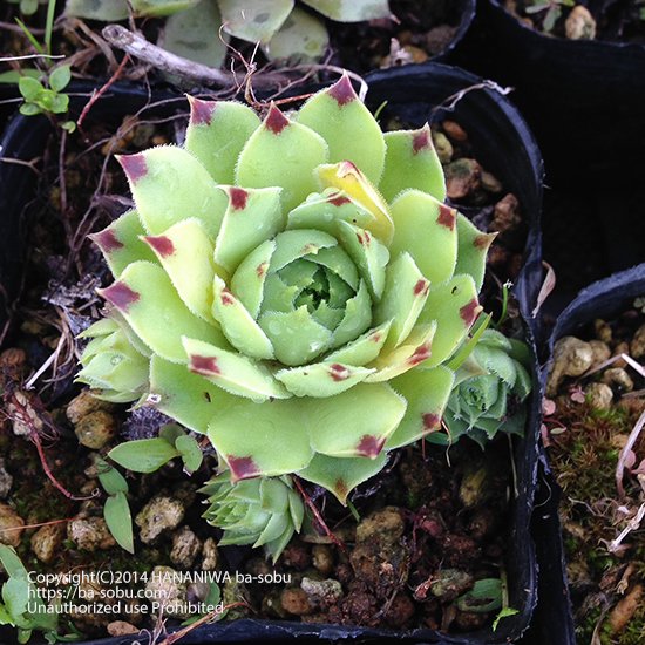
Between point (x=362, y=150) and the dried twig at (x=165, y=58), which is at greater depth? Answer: The dried twig at (x=165, y=58)
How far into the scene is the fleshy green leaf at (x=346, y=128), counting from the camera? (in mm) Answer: 201mm
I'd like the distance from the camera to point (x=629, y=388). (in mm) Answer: 237mm
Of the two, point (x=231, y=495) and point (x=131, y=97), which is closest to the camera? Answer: Point (x=231, y=495)
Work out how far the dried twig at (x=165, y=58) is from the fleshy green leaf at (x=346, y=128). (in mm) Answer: 53mm
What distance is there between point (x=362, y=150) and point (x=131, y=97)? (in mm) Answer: 68mm
